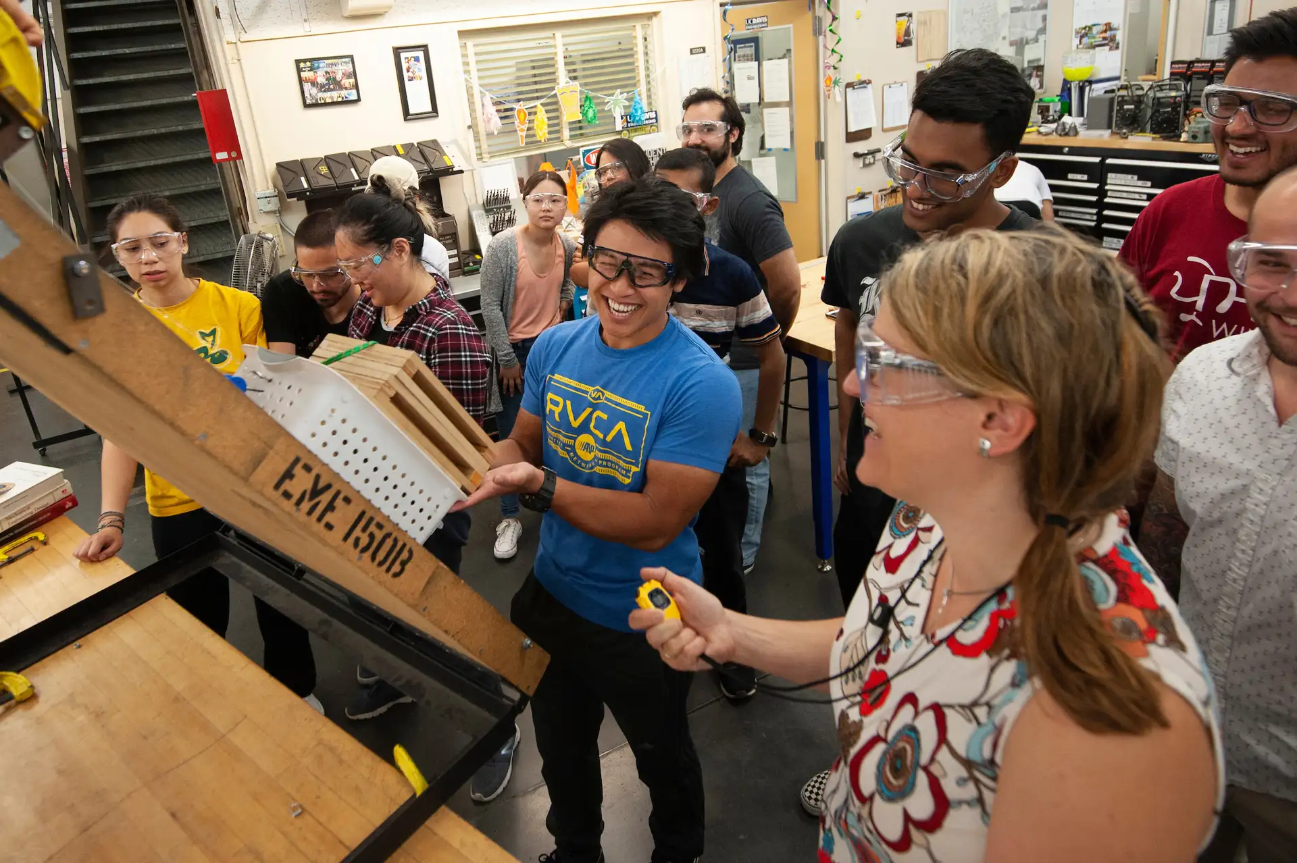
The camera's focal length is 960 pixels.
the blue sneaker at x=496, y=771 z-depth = 249 cm
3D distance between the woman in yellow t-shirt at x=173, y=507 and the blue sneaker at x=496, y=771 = 105 cm
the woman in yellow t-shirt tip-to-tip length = 136 cm
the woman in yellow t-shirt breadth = 46 cm
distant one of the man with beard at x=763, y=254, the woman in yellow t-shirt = The man with beard
